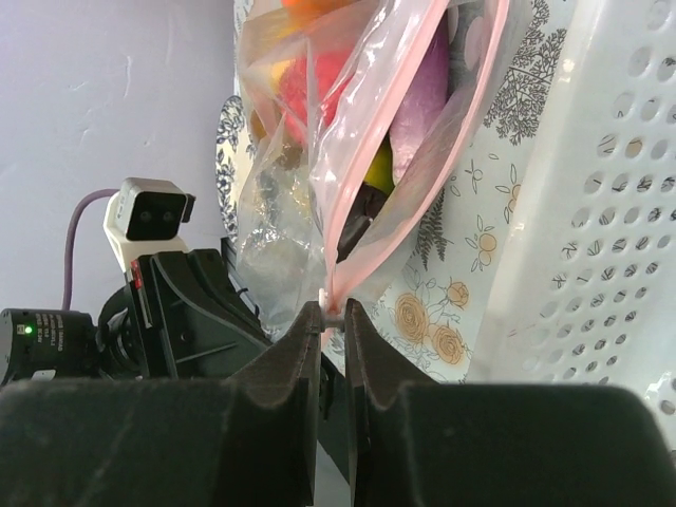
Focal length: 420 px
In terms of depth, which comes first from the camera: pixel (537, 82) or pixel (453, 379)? pixel (537, 82)
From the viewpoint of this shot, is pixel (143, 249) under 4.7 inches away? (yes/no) no
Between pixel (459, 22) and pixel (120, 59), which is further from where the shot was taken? pixel (120, 59)
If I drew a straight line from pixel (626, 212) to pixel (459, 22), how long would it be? ~7 inches
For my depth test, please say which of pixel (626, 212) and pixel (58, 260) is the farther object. pixel (58, 260)
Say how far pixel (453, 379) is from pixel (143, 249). ~9 inches
